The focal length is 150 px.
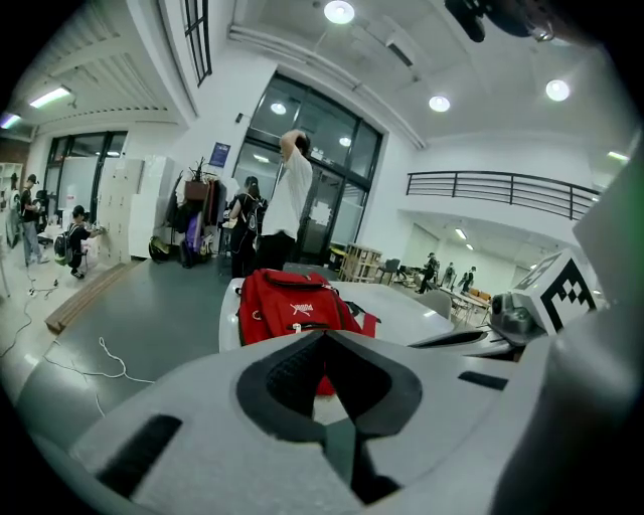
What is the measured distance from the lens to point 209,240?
2.257 meters

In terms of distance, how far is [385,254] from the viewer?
4731 mm

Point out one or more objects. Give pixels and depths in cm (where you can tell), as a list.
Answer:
- person (292, 201)
- backpack (298, 306): 43.3 cm

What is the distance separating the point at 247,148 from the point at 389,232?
174.25 inches

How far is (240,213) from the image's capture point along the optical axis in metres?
1.629

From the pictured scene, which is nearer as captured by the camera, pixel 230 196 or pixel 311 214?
pixel 230 196

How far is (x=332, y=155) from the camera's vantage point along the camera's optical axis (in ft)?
10.853

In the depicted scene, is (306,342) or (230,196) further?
(230,196)

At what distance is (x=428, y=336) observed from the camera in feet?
1.826

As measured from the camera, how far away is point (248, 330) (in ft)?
1.120

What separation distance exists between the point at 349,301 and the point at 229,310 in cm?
53.2

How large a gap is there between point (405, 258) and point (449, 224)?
1.907 meters

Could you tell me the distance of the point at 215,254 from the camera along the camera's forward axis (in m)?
2.577

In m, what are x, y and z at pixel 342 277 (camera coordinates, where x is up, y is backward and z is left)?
(-0.408, -3.172, -0.431)

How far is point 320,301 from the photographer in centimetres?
47.3

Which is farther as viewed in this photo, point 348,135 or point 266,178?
point 348,135

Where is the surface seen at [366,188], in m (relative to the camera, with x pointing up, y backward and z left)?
(1.994, -4.067, -1.281)

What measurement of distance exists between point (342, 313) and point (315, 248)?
3.426 m
